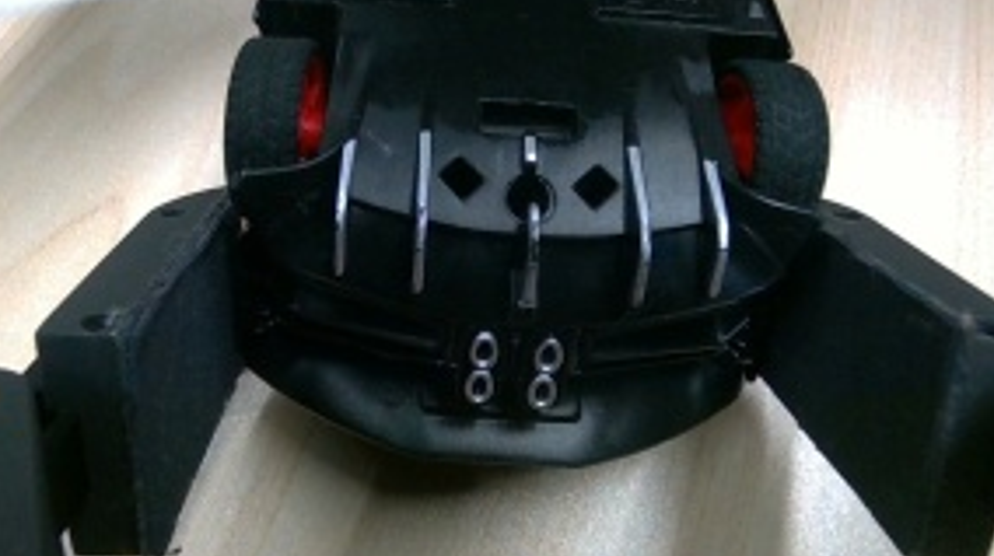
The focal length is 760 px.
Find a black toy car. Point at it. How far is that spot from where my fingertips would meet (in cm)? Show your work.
Where the fingertips would meet: pixel (495, 235), depth ≈ 11.4 cm
Black toy car: pixel (526, 124), depth ≈ 7.7 cm
Ahead = object depth - fingertip depth = 7.7 - 11.4 = -3.7 cm
Right of the fingertips ≈ 0.0 cm
Down from the fingertips ≈ -1.4 cm
Straight-line distance = √(ahead² + right² + down²) = √((-3.7)² + 0.0² + (-1.4)²) = 4.0 cm
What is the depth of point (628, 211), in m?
0.070
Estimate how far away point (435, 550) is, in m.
0.098
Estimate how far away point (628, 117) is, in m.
0.076
